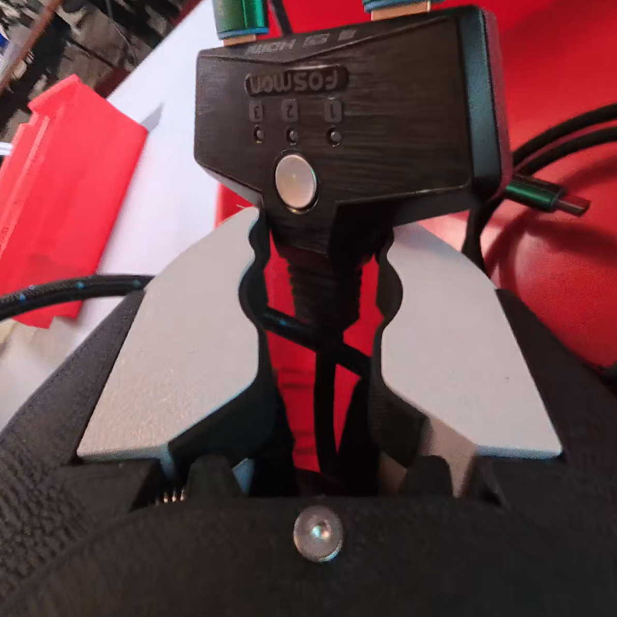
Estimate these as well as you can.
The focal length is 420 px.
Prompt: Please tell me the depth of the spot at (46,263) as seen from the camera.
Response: Roughly 502 millimetres.

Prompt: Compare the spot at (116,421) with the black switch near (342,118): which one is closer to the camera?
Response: The spot at (116,421) is in front.

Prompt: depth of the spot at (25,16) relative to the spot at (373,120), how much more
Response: Around 1601 millimetres, I think.

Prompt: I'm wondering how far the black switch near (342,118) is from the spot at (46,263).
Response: 517 millimetres or so.

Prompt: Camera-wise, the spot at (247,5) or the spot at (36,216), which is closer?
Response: That's the spot at (247,5).

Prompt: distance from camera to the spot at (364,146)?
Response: Close to 92 millimetres.

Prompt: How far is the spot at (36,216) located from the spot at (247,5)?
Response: The distance is about 474 millimetres.

